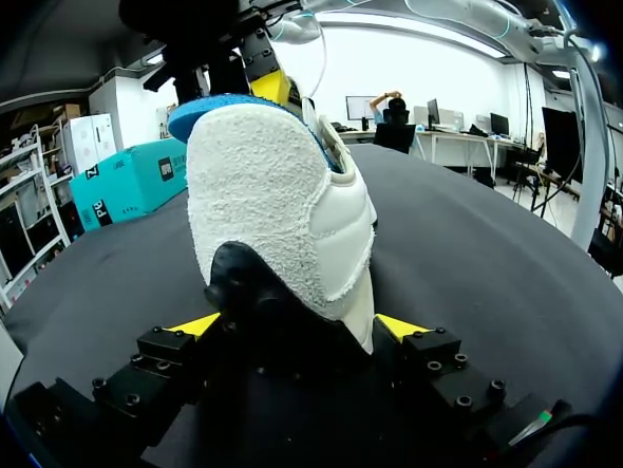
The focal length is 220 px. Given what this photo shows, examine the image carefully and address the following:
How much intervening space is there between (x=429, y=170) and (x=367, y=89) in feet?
9.94

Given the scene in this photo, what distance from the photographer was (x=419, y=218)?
9.34 inches

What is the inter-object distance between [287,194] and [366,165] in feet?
1.61

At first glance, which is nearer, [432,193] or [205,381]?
[205,381]

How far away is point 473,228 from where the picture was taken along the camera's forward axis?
0.658ft

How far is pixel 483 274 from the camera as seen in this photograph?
0.14m

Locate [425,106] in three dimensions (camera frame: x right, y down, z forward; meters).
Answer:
(1.834, -2.019, 2.794)

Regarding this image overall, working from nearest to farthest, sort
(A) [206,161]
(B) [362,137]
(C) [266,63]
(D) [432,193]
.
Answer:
(A) [206,161], (C) [266,63], (D) [432,193], (B) [362,137]

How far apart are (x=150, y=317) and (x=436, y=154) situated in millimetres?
3964

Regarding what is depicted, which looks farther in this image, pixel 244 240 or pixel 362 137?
pixel 362 137

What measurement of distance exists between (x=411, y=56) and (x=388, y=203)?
3.75 m

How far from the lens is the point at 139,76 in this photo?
7.342ft

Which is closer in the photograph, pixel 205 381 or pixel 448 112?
pixel 205 381

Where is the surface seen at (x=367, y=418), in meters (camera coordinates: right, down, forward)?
(0.026, 0.081, 0.071)

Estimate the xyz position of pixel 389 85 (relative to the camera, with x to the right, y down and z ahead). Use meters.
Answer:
(1.187, -2.209, 2.644)

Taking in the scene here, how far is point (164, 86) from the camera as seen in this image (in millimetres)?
2428

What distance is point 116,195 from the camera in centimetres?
35.0

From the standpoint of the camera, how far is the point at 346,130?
8.703 ft

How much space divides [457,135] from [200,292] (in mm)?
3564

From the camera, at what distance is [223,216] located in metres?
0.07

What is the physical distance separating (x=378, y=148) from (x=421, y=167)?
1.157ft

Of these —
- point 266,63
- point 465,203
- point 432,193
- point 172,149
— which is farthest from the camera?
point 172,149

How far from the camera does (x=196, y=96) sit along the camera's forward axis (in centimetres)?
12.5
